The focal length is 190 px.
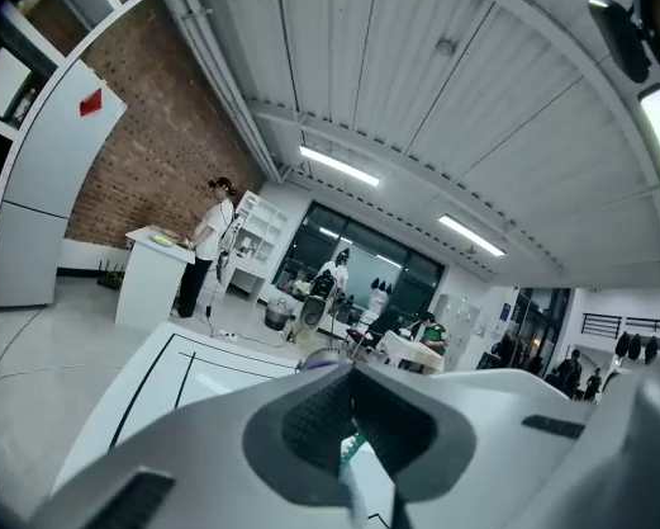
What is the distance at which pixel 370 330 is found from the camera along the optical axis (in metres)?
2.964

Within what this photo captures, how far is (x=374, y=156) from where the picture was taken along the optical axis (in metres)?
2.105

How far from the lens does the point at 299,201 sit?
12.794 ft

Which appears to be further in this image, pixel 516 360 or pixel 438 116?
pixel 516 360

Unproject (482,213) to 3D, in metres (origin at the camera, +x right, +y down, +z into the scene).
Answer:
(1.902, -0.666, 1.964)

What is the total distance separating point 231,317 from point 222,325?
31.2 centimetres

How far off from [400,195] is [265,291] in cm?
298.6

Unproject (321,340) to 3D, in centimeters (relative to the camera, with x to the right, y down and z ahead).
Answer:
(-17.1, 134.4, 325.3)

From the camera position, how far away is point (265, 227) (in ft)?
11.334

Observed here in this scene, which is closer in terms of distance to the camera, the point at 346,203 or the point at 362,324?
the point at 362,324

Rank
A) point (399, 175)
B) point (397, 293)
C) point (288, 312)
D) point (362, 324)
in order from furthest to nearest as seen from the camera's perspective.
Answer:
point (397, 293) > point (362, 324) > point (288, 312) > point (399, 175)

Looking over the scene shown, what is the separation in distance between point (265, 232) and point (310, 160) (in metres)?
1.539

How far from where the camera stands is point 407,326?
12.538 ft

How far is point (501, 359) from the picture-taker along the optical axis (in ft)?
10.822

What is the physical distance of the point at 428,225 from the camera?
131.62 inches

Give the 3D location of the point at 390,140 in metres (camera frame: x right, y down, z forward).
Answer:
(0.681, -1.464, 1.960)

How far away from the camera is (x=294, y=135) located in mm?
2667

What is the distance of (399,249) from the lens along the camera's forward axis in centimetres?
401.1

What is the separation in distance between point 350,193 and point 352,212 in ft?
1.313

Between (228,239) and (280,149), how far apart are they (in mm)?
2160

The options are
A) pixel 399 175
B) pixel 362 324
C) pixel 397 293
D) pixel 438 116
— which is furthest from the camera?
pixel 397 293

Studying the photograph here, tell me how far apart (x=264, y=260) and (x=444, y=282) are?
3750mm

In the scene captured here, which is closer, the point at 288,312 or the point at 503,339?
the point at 288,312
